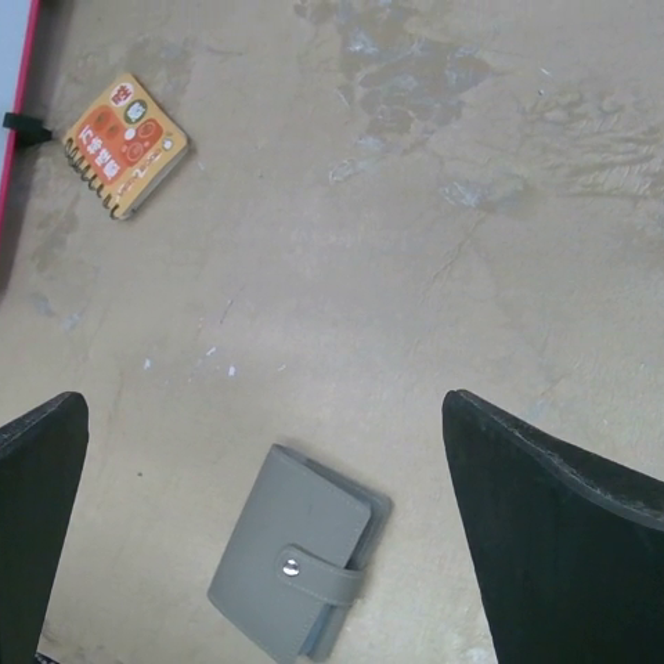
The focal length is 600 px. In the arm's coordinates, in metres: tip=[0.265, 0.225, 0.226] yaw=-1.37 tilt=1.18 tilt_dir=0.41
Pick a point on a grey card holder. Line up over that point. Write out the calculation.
Grey card holder: pixel (289, 577)
Going straight down, the gripper lands at: (442, 448)
Gap right in the image: about -0.087 m
Gap up in the image: about -0.072 m
Image right, in the arm's axes = (cos(yaw), sin(yaw)) = (cos(-1.37), sin(-1.37)) = (0.199, -0.980)
Image up, in the arm's axes = (-sin(yaw), cos(yaw)) = (0.980, 0.199)
Move = gap right * image right + gap up * image up = -0.087 * (0.199, -0.980) + (-0.072) * (0.980, 0.199) = (-0.088, 0.071) m
Goal = tip + move = (0.265, 0.225) + (-0.088, 0.071) = (0.177, 0.296) m
Length of the move = sqrt((-0.088)^2 + 0.071^2) = 0.113 m
Lined up to begin with (within 0.02 m)? 0.113 >= 0.02, so no
